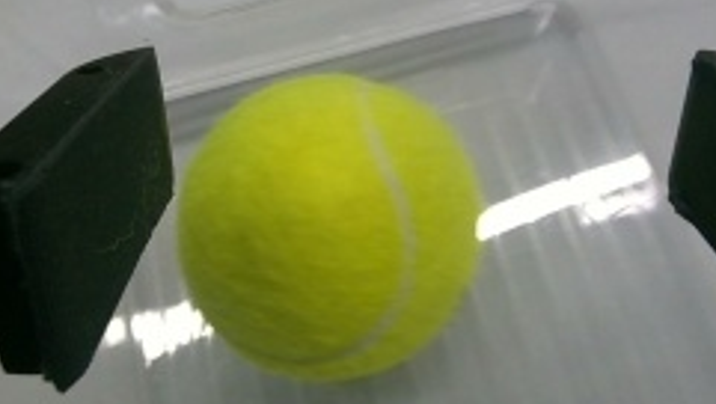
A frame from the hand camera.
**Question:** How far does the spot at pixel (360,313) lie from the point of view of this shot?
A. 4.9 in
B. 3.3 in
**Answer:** A. 4.9 in

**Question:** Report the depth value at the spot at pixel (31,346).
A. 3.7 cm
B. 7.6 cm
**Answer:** B. 7.6 cm

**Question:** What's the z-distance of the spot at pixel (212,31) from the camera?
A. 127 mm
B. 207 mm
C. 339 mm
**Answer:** B. 207 mm

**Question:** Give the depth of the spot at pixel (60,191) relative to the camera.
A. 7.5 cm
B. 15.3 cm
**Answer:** A. 7.5 cm

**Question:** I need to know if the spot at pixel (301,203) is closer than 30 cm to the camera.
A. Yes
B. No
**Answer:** A. Yes

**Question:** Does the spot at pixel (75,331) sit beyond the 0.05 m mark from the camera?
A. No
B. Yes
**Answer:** B. Yes

